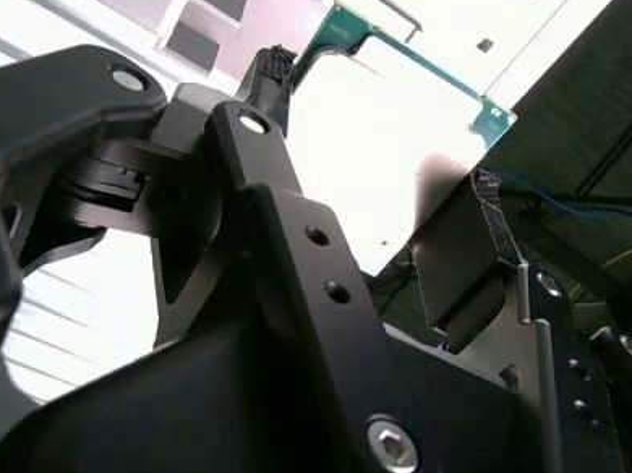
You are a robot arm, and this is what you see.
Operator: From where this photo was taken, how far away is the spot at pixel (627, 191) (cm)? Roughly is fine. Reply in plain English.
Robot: Seen from the camera, the spot at pixel (627, 191) lies at a depth of 139 centimetres.
